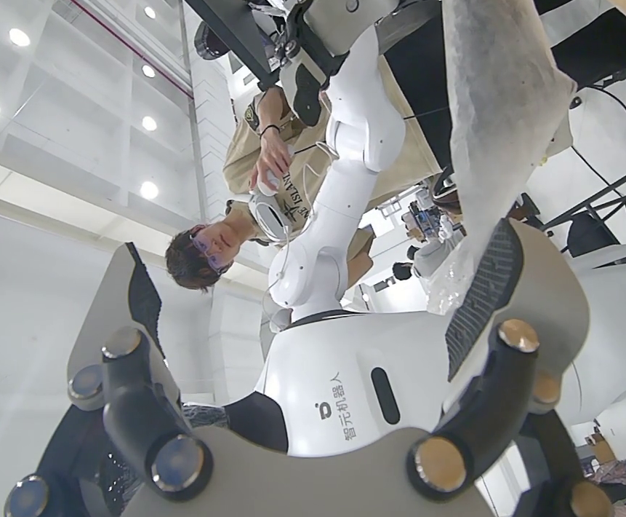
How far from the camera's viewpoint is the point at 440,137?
0.84 metres

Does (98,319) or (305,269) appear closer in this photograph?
(98,319)

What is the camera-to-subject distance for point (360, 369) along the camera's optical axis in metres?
0.47

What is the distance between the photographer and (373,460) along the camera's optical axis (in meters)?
0.06

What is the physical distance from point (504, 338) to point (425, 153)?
33.18 inches

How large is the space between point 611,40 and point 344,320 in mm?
879

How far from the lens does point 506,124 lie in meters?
0.11

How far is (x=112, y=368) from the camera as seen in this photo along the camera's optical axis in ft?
0.25

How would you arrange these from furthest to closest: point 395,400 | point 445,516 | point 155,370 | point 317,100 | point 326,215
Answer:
1. point 326,215
2. point 395,400
3. point 317,100
4. point 155,370
5. point 445,516

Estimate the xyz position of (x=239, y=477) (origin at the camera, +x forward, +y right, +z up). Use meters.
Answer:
(0.057, -0.011, -0.033)

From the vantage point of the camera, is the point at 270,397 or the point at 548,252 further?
the point at 270,397

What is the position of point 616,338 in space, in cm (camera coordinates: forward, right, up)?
(44.4, 39.6, -11.0)

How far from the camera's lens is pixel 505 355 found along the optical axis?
2.89 inches

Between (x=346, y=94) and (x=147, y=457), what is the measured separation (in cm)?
42.5

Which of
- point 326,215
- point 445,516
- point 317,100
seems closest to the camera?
point 445,516

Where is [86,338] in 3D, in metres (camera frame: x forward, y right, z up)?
(0.089, -0.055, -0.020)

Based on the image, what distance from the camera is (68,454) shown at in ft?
0.24

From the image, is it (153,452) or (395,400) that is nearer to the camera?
(153,452)

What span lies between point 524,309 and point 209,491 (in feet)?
0.23

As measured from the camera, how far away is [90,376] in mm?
81

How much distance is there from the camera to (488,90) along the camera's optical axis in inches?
4.19

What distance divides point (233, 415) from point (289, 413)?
0.277 feet

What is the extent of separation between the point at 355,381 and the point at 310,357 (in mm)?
69
